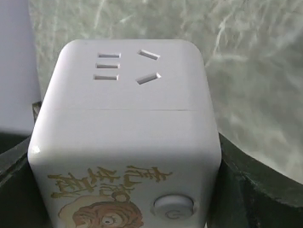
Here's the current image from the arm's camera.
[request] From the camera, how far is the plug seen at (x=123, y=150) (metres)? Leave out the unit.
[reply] 0.094
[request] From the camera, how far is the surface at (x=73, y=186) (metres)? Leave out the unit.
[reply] 0.102
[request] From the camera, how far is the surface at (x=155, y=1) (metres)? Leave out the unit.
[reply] 0.257
